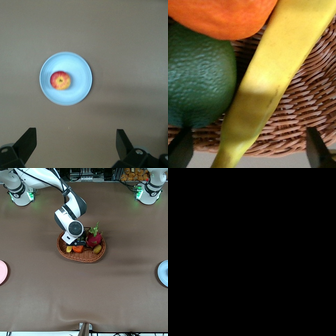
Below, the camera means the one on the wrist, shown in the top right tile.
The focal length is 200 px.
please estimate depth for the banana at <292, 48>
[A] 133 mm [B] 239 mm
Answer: A
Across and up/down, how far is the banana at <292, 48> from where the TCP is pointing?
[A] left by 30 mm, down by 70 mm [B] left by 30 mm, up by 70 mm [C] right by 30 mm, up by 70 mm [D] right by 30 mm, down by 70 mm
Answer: C
